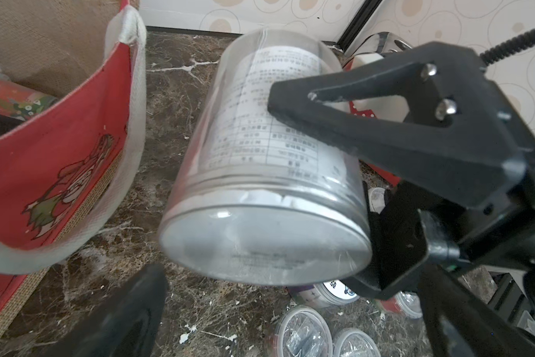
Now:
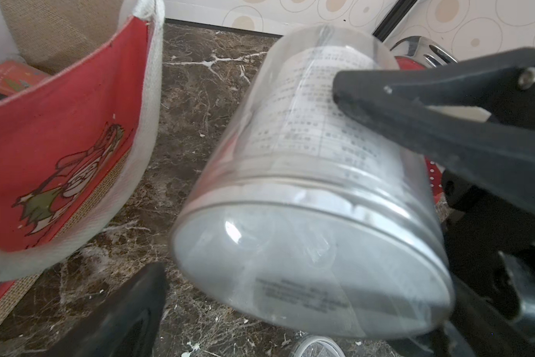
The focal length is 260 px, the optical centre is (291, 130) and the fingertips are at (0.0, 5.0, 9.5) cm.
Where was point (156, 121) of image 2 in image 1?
[143, 129]
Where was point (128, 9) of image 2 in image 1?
[114, 36]
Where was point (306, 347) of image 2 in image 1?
[291, 317]
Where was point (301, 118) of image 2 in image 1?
[252, 123]
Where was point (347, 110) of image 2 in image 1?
[278, 117]
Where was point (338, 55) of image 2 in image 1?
[287, 56]
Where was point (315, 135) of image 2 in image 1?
[264, 137]
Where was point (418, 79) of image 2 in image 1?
[339, 81]
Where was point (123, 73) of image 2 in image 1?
[111, 90]
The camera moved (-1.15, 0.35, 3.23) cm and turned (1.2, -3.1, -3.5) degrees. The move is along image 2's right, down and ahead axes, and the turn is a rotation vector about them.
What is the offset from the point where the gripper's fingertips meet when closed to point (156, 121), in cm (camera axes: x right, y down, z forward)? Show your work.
In image 1: (143, 129)
Lens distortion: small
Corrected for the turn = (143, 129) rotated by (-1.2, 3.1, 3.5) degrees = (161, 126)
Parallax in x = 161 - 156 = 5 px, too small to triangulate
Estimated depth ≈ 21.6 cm
Right of the camera = (x - centre x) × depth / focal length = (156 - 291) × 21.6 / 260 = -11.2 cm
Down from the camera = (y - centre y) × depth / focal length = (121 - 130) × 21.6 / 260 = -0.7 cm
Offset = (right, down, depth) - fingertips = (-11.2, -0.7, 21.6) - (0.0, 5.0, 9.5) = (-11.2, -5.7, 12.1) cm
Would the fingertips close on that exact spot? no
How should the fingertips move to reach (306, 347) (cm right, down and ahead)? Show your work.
In image 1: (291, 317)
Lens distortion: small
Corrected for the turn = (291, 317) rotated by (-1.2, 3.1, 3.5) degrees = (293, 326)
Parallax in y = 326 - 347 = -21 px
Pixels from centre = 326 - 130 = 196 px
Depth = (focal length × move down - pixels from centre × move ahead) / parallax = (260 × 0.35 - 196 × 3.23) / (-21) = (91 - 633.08) / (-21) = -542.08 / (-21) = 25.8 cm
Right of the camera ≈ 1.5 cm
Down from the camera ≈ 20.2 cm
Offset = (right, down, depth) - fingertips = (1.5, 20.2, 25.8) - (0.0, 5.0, 9.5) = (1.5, 15.2, 16.3) cm
Would the fingertips close on that exact spot? no
